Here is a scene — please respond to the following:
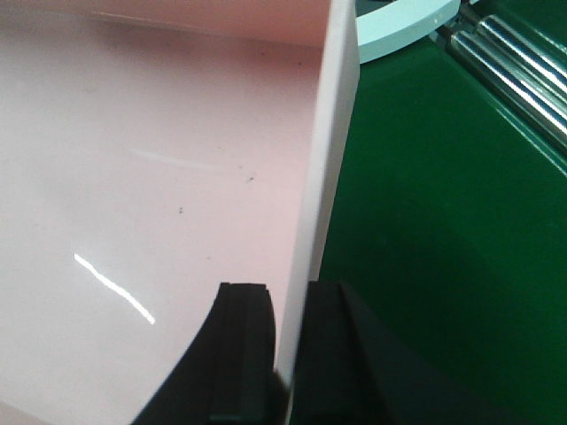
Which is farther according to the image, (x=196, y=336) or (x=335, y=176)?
(x=335, y=176)

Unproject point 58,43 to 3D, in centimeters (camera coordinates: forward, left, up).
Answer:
(23.7, 11.9, 8.3)

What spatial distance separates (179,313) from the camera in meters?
0.213

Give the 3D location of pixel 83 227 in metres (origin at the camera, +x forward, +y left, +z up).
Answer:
(0.223, 0.100, -0.015)

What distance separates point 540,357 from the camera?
360 millimetres

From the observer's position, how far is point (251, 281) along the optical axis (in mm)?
216

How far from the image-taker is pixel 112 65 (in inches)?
9.04

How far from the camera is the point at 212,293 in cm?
21.5

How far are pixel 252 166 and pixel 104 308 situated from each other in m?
0.101

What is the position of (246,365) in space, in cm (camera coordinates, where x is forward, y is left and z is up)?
(7.8, 0.6, -2.9)

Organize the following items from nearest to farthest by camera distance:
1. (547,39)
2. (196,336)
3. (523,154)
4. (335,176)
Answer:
(196,336) → (335,176) → (523,154) → (547,39)

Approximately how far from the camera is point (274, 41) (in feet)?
0.743

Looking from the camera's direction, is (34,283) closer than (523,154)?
Yes

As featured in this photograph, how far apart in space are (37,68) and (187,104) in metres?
0.085

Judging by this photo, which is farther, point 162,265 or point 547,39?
point 547,39

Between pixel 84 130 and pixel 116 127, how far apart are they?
1.7 cm

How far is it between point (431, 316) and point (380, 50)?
29.7 centimetres

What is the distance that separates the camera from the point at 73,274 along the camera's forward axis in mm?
222

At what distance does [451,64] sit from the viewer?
50.2cm

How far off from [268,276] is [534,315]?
0.908 feet

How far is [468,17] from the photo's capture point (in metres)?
0.527

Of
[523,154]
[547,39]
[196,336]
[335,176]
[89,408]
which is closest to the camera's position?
[196,336]
